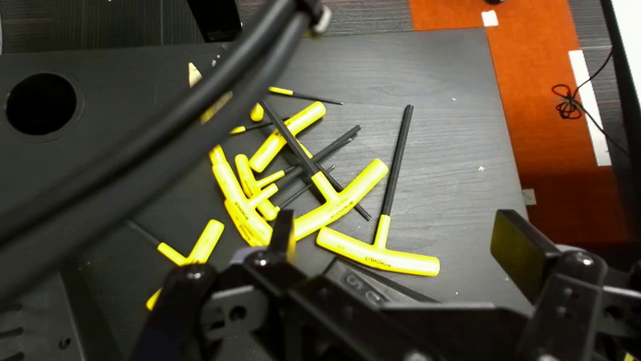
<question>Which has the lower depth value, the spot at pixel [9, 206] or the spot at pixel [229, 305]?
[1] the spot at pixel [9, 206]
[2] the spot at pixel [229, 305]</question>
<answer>[2] the spot at pixel [229, 305]</answer>
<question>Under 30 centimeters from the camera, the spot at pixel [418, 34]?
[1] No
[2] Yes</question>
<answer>[1] No</answer>
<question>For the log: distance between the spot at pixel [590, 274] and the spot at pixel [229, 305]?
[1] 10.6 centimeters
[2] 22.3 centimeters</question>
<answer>[1] 10.6 centimeters</answer>
